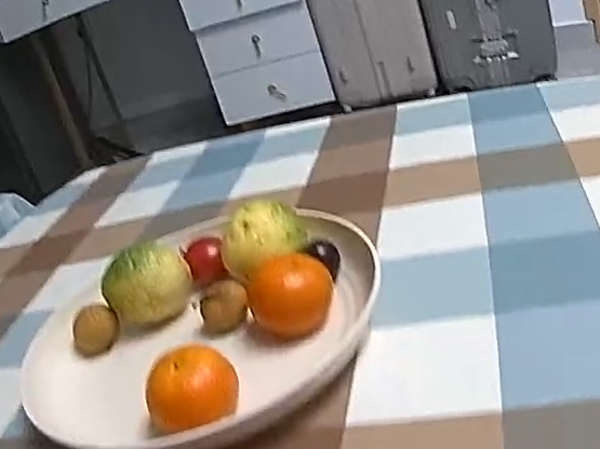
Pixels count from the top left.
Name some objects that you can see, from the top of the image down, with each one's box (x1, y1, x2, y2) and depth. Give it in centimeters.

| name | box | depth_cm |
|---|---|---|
| green yellow fruit | [222, 200, 309, 282] | 35.4 |
| red tomato | [183, 236, 227, 288] | 39.0 |
| green yellow fruit | [101, 242, 192, 327] | 35.8 |
| orange fruit | [246, 254, 334, 340] | 31.4 |
| small brown fruit | [199, 280, 248, 336] | 34.3 |
| green yellow fruit | [71, 304, 120, 357] | 36.5 |
| orange fruit | [145, 344, 239, 433] | 27.5 |

